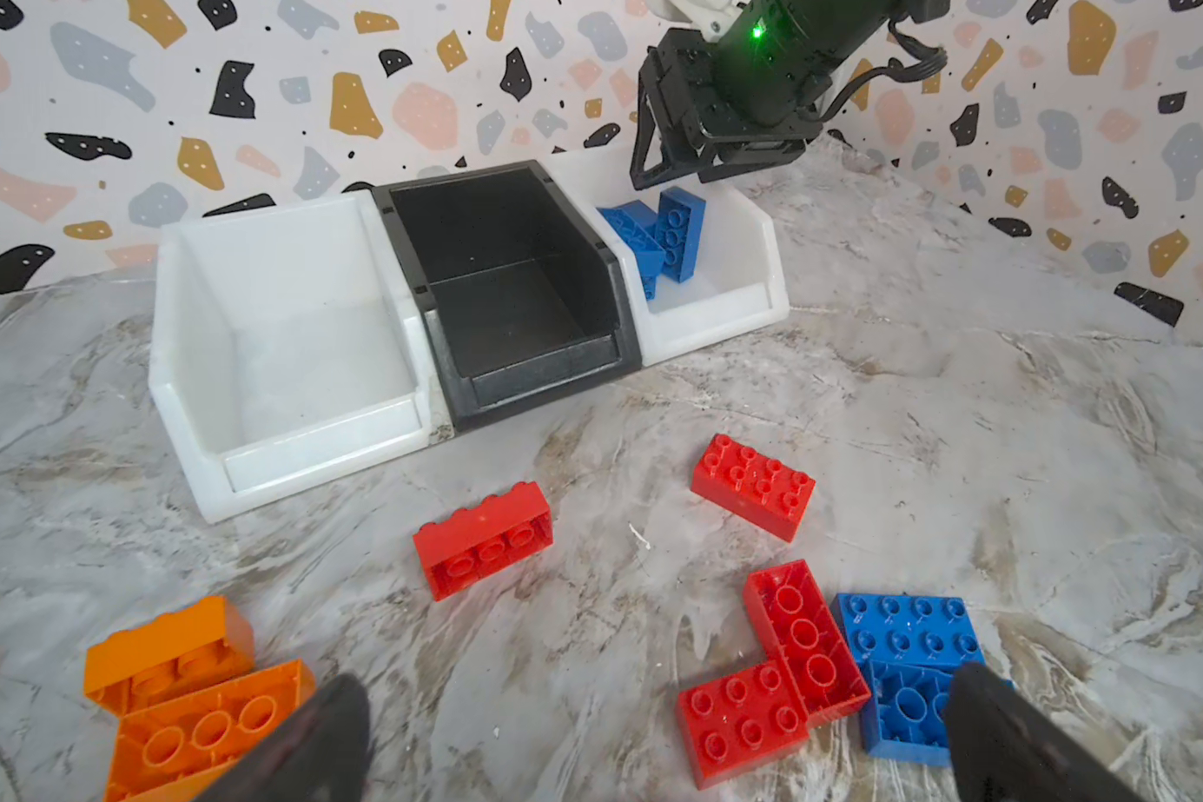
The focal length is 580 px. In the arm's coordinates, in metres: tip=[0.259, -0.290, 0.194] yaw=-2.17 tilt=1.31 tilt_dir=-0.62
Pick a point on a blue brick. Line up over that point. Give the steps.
Blue brick: at (901, 719)
Going straight down, the gripper lands: below the picture
Error right in the picture ≈ 0.119 m
Error up in the picture ≈ 0.057 m
Picture right, in the arm's axes = (cos(yaw), sin(yaw)) = (cos(-2.17), sin(-2.17)) = (-0.564, -0.826)
Picture up, in the arm's axes = (-sin(yaw), cos(yaw)) = (0.826, -0.564)
Move = error right × picture right + error up × picture up = 0.119 × (-0.564, -0.826) + 0.057 × (0.826, -0.564) = (-0.020, -0.130) m
New position = tip + move = (0.259, -0.290) + (-0.020, -0.130) = (0.239, -0.420) m
Length of the move = √((-0.020)² + (-0.130)²) = 0.132 m
Already lined up (within 0.02 m)? 0.132 ≥ 0.02, so no
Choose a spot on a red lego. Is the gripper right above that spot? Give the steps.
Red lego: at (495, 533)
Going straight down, the gripper lands: below the picture
Error right in the picture ≈ -0.064 m
Error up in the picture ≈ 0.129 m
Picture right, in the arm's axes = (cos(yaw), sin(yaw)) = (cos(-2.17), sin(-2.17)) = (-0.564, -0.826)
Picture up, in the arm's axes = (-sin(yaw), cos(yaw)) = (0.826, -0.564)
Move = error right × picture right + error up × picture up = -0.064 × (-0.564, -0.826) + 0.129 × (0.826, -0.564) = (0.143, -0.020) m
New position = tip + move = (0.259, -0.290) + (0.143, -0.020) = (0.402, -0.310) m
Length of the move = √(0.143² + (-0.020)²) = 0.144 m
Lined up (within 0.02 m)? 0.144 ≥ 0.02, so no
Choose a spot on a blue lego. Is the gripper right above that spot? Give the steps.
Blue lego: at (918, 632)
Going straight down, the gripper lands: below the picture
Error right in the picture ≈ 0.142 m
Error up in the picture ≈ 0.094 m
Picture right, in the arm's axes = (cos(yaw), sin(yaw)) = (cos(-2.17), sin(-2.17)) = (-0.564, -0.826)
Picture up, in the arm's axes = (-sin(yaw), cos(yaw)) = (0.826, -0.564)
Move = error right × picture right + error up × picture up = 0.142 × (-0.564, -0.826) + 0.094 × (0.826, -0.564) = (-0.002, -0.170) m
New position = tip + move = (0.259, -0.290) + (-0.002, -0.170) = (0.257, -0.460) m
Length of the move = √((-0.002)² + (-0.170)²) = 0.170 m
Lined up (within 0.02 m)? 0.170 ≥ 0.02, so no
